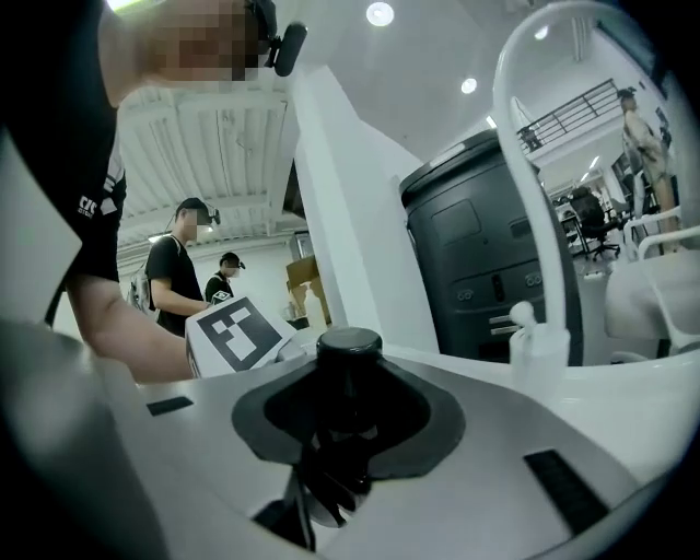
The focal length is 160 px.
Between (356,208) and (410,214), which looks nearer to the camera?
(356,208)

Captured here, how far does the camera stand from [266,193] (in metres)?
2.368

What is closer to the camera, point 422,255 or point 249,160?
point 422,255

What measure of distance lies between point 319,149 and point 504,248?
30.23 inches

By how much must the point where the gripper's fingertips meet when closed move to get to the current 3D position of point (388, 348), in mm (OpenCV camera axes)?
(110, 150, 319)

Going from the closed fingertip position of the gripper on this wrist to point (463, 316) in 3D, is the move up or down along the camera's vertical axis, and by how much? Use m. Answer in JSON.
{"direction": "down", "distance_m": 0.096}

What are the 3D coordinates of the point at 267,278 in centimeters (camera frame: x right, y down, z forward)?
(-177.6, 8.5, 327.9)

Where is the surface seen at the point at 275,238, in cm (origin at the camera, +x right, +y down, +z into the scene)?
(-170.0, -79.0, 345.3)

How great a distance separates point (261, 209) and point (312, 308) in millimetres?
2501

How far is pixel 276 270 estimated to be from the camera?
11.187 feet

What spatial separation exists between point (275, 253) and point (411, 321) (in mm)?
3603

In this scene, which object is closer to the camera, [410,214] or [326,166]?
[326,166]

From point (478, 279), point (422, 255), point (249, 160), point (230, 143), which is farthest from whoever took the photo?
point (249, 160)

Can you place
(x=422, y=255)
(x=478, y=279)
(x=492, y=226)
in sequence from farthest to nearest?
(x=422, y=255)
(x=478, y=279)
(x=492, y=226)

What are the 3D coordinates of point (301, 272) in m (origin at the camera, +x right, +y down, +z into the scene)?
(-0.467, -0.014, 1.504)

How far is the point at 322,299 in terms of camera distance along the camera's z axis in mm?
1561

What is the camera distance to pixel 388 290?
49.3 cm

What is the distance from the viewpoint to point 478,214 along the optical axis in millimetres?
441

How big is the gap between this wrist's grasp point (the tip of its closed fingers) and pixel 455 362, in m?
0.245

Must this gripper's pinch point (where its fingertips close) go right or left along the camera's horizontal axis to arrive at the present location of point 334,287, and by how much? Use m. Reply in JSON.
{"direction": "left", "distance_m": 0.144}

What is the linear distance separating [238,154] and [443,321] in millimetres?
2543

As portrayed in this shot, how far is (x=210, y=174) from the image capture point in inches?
61.79

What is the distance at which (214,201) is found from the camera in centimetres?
203.9

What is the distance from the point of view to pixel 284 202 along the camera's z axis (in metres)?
2.510

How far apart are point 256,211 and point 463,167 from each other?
9.722ft

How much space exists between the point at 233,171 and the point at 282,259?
2.103m

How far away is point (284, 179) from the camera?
1.966m
